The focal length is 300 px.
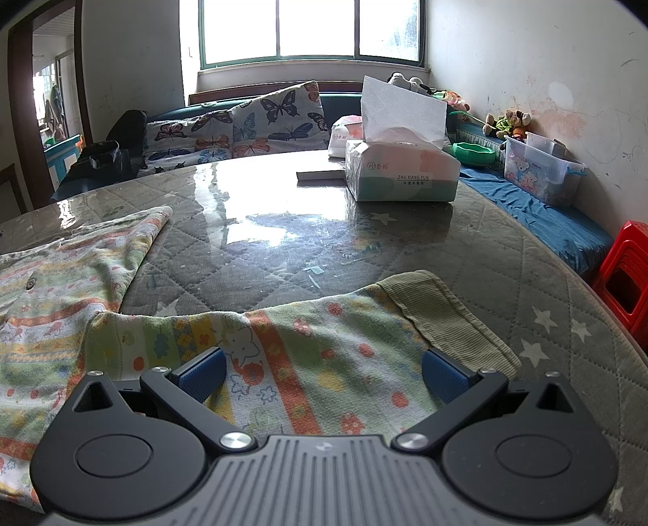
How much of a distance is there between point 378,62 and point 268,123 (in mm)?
1482

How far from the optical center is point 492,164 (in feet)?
4.980

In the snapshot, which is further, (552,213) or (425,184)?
(552,213)

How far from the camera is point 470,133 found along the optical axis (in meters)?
1.734

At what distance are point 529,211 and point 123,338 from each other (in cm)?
141.9

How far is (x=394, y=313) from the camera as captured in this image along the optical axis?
0.183m

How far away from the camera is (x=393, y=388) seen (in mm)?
142

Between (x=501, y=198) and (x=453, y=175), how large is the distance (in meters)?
1.102

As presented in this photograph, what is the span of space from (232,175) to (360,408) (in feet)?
1.312

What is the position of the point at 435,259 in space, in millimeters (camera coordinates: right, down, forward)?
(93, -17, 240)

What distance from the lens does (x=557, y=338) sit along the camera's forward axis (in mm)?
164

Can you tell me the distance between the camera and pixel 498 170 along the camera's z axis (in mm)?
1484

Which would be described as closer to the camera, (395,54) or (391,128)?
(391,128)

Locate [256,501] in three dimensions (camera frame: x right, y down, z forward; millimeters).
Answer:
(-11, 36, 39)

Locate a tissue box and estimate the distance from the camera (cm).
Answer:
[401, 170], 30.3 cm

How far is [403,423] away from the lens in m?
0.125

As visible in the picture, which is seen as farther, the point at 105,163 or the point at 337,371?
the point at 105,163

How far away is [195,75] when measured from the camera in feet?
6.192
